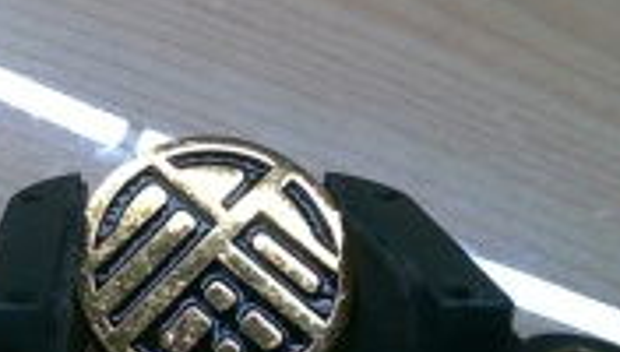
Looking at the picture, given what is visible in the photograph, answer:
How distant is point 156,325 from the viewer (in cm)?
8.3

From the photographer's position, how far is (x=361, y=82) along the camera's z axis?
0.452 ft

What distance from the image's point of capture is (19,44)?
127 mm

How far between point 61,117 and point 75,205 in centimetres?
4.0

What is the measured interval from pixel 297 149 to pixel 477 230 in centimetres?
3.1

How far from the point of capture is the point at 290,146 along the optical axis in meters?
0.130

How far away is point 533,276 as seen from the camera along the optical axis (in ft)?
0.426

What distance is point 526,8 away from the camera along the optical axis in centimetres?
15.1

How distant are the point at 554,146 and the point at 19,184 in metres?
0.090

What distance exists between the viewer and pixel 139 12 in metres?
0.135

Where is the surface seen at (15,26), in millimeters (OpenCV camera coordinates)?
(-52, -27, 128)

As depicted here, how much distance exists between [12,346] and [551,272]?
9.0 centimetres

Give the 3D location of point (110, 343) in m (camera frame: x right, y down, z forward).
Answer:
(-0.022, 0.018, 0.081)

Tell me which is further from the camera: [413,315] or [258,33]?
[258,33]

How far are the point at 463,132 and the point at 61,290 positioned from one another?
8.4cm

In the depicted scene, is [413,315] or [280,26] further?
[280,26]

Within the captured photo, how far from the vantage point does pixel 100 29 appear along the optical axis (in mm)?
131

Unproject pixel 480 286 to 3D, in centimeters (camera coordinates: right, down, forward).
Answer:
(1.5, 1.0, 7.7)

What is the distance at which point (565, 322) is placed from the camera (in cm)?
12.8

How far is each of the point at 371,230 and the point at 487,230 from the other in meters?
0.050
